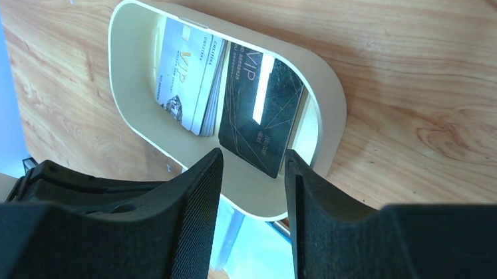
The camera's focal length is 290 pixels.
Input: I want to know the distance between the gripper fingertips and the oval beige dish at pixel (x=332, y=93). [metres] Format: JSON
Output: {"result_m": 0.052}
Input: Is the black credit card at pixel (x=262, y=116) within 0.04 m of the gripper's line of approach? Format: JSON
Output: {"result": true}
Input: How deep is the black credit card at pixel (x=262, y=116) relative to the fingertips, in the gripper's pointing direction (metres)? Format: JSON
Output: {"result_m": 0.045}
